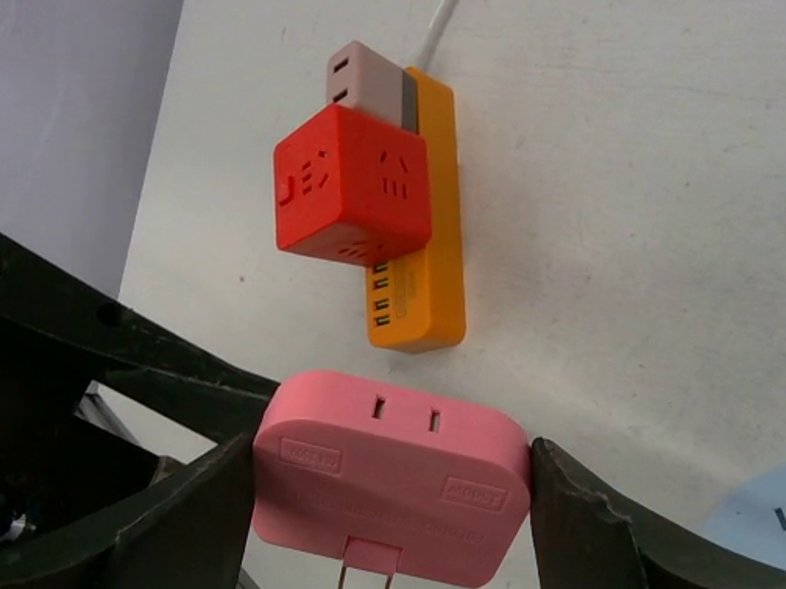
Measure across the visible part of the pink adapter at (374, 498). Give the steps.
Actual span ≈ 6.3 cm
Edges: (255, 471), (517, 531)
Span in pixels = √((517 − 255)² + (531 − 471)²) = 269 px
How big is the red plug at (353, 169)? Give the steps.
Actual span ≈ 7.9 cm
Edges: (353, 111), (353, 264)
Span in pixels = 264 − 111 = 153 px
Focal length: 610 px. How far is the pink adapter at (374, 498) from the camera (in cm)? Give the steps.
Distance = focal length × actual span / span in pixels = 610 × 6.3 / 269 = 14.3 cm
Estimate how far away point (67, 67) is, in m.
0.620
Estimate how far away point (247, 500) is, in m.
0.136
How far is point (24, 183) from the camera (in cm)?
63.3
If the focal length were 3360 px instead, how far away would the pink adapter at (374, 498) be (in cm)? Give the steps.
Distance = focal length × actual span / span in pixels = 3360 × 6.3 / 269 = 78.7 cm
